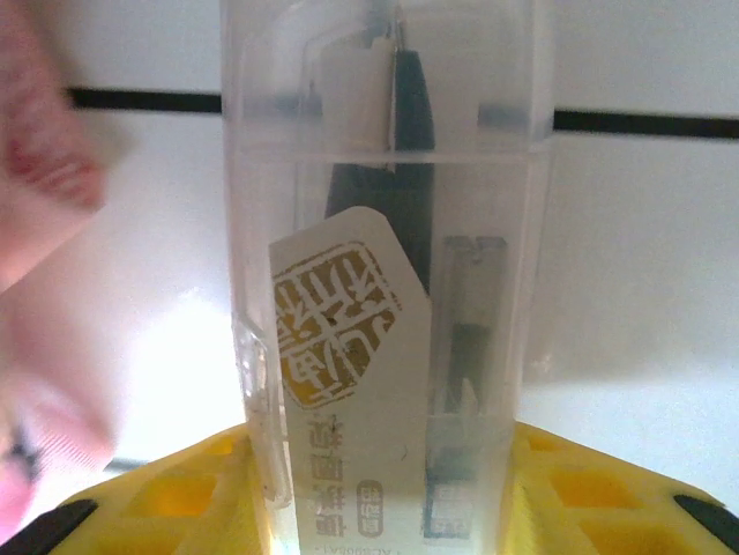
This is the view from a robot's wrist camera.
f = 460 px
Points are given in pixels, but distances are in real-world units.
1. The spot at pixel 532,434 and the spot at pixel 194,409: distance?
Roughly 8.5 centimeters.
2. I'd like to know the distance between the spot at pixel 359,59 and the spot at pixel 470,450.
Roughly 6.1 centimeters.
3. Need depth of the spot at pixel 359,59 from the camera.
Roughly 6.2 centimeters.
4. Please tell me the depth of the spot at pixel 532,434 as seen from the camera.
Roughly 8.3 centimeters.
